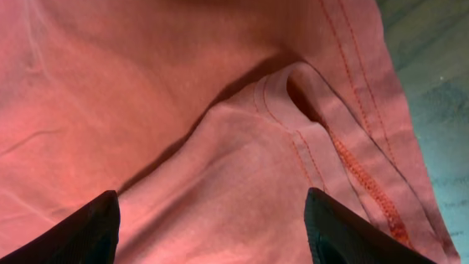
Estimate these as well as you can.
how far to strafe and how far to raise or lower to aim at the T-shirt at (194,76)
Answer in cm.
0.9 cm left, then 2.8 cm up
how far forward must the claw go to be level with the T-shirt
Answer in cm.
About 6.9 cm
